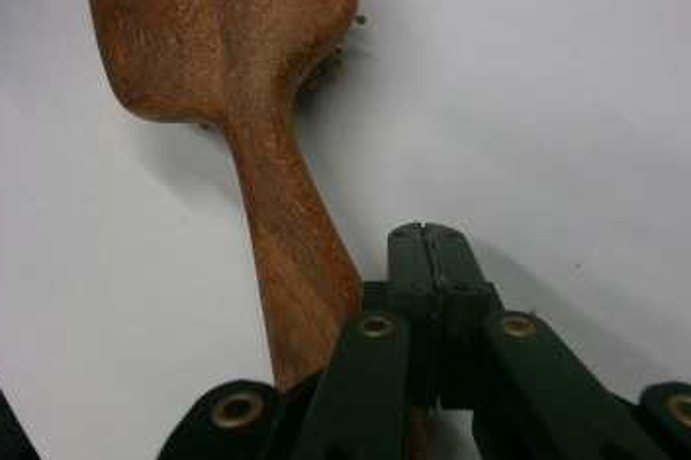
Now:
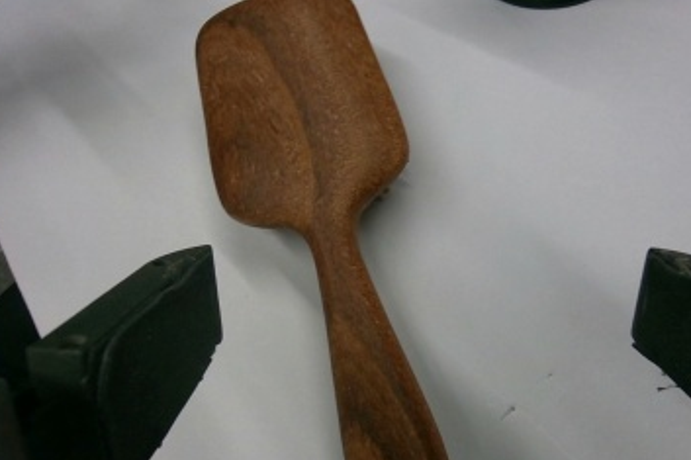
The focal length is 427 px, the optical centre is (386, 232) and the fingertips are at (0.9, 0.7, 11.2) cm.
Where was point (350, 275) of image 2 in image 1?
[278, 172]
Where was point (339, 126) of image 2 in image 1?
out of view
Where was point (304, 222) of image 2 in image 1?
[214, 105]
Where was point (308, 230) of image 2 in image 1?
[220, 116]
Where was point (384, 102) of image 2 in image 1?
out of view
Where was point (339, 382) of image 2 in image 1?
[268, 315]
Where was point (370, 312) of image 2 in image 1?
[306, 219]
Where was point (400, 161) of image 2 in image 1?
[344, 10]
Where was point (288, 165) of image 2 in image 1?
[186, 28]
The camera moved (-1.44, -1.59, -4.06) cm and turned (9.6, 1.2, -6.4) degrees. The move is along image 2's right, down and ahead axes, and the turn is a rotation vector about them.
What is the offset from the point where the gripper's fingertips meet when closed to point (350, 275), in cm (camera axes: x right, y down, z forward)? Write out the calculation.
Same point in image 1: (278, 172)
Lens distortion: small
With the camera's turn undone = (278, 172) rotated by (-9.6, -1.2, 6.4) degrees = (273, 232)
Parallax in x = 273 - 350 = -77 px
Pixels from centre = 273 - 386 = -113 px
Depth = (focal length × move right - pixels from centre × move ahead) / parallax = (427 × (-1.44) - (-113) × (-4.06)) / (-77) = (-614.88 - 458.78) / (-77) = -1073.66 / (-77) = 13.9 cm
Right of the camera = (x - centre x) × depth / focal length = (350 - 386) × 13.9 / 427 = -1.2 cm
Down from the camera = (y - centre y) × depth / focal length = (275 - 232) × 13.9 / 427 = 1.4 cm
From the fingertips = (right, down, depth) - fingertips = (-1.2, 1.4, 13.9) - (0.9, 0.7, 11.2) = (-2.1, 0.7, 2.7) cm
Would closing now pinch that exact spot? no
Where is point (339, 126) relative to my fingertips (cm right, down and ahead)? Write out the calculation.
Same point in image 1: out of view, so can't triangulate
Depth ≈ 16.8 cm
Right of the camera = (x - centre x) × depth / focal length = (339 - 386) × 16.8 / 427 = -1.8 cm
Down from the camera = (y - centre y) × depth / focal length = (126 - 232) × 16.8 / 427 = -4.2 cm
From the fingertips = (right, down, depth) - fingertips = (-1.8, -4.2, 16.8) - (0.9, 0.7, 11.2) = (-2.7, -4.9, 5.6) cm
Would closing now pinch that exact spot? no
